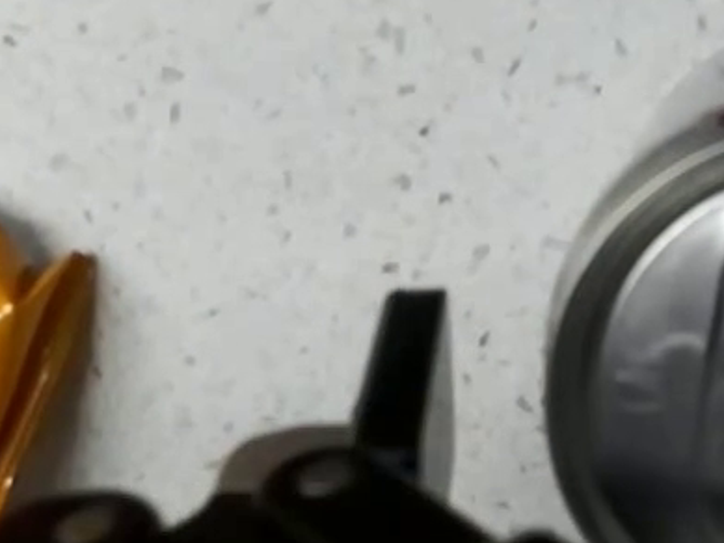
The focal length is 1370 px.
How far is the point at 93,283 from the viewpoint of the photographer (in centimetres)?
25.7

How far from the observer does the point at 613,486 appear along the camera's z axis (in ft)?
0.404

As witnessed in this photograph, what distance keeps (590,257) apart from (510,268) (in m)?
0.113

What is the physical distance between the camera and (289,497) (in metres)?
0.117

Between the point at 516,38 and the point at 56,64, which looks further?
the point at 56,64

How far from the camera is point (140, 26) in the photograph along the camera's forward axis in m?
0.244

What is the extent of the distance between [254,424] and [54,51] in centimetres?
7.5

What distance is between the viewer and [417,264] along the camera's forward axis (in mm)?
240

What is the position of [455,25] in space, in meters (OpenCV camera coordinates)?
(0.016, -0.042, 0.230)

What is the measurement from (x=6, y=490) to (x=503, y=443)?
0.086m

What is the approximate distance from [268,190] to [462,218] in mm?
35

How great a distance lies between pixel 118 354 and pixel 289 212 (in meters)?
0.043

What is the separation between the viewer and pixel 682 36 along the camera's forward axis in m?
0.220

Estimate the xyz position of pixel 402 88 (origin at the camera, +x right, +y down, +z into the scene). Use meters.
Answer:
(0.007, -0.031, 0.234)

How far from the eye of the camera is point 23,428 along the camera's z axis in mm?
250

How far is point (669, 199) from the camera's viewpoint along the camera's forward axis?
0.121m

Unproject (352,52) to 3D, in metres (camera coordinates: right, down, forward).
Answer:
(-0.001, -0.038, 0.235)

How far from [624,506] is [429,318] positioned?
35mm

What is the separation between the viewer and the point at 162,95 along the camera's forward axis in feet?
0.806
